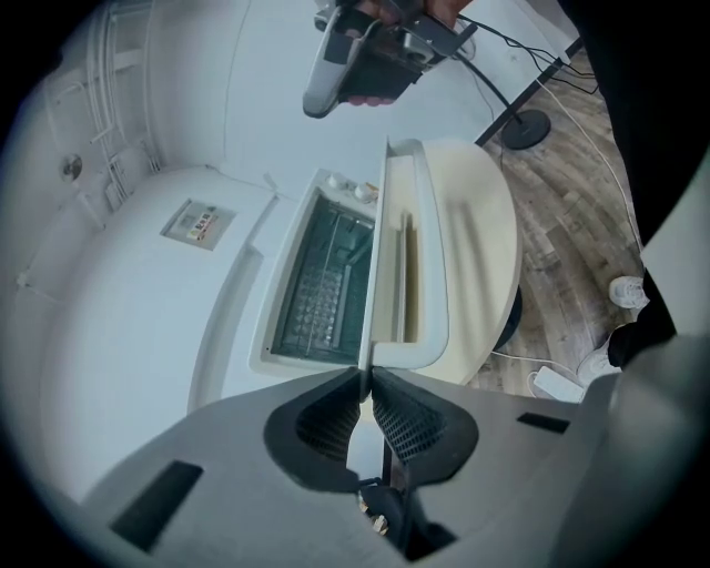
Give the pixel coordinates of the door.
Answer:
(416, 254)

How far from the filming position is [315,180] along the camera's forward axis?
32.5 centimetres

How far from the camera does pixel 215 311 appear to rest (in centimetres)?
94.0

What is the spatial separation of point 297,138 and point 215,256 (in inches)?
45.14

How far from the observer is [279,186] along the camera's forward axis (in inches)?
56.29

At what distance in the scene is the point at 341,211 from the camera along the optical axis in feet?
1.205

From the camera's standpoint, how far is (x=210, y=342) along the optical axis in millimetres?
896

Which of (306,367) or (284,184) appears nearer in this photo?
(306,367)

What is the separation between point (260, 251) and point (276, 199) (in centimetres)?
61.8

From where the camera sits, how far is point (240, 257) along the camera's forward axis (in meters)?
1.160

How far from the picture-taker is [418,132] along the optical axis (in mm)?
987

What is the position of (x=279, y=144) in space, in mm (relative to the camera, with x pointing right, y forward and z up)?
(-674, 1105, 1190)

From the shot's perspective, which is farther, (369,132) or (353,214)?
(369,132)

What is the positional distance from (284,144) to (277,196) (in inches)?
20.86

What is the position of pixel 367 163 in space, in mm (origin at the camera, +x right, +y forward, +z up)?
(82, 1246, 1028)

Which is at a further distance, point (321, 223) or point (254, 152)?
point (254, 152)

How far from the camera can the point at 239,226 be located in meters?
1.190

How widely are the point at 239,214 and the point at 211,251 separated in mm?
422
